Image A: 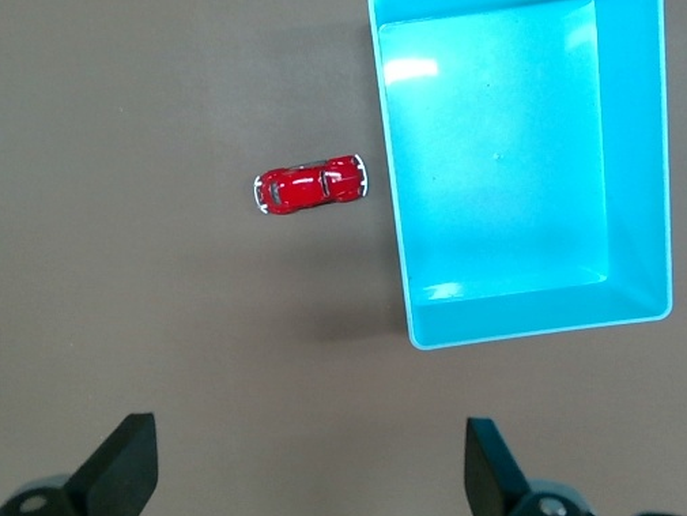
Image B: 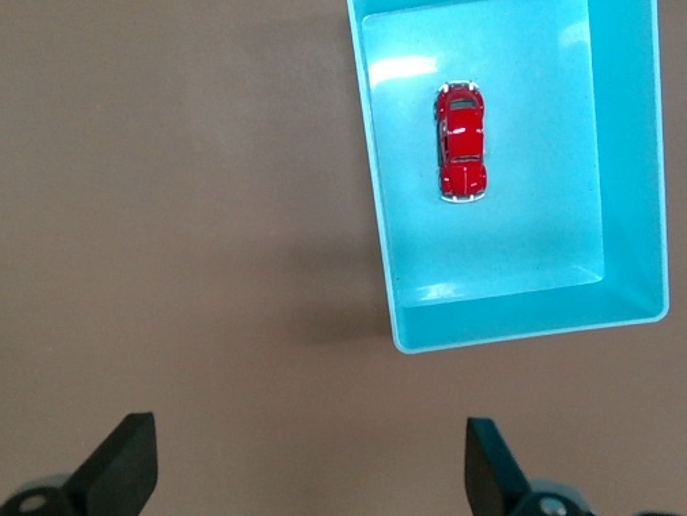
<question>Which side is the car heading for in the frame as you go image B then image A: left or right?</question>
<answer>left</answer>
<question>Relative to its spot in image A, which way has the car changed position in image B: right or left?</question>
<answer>right</answer>
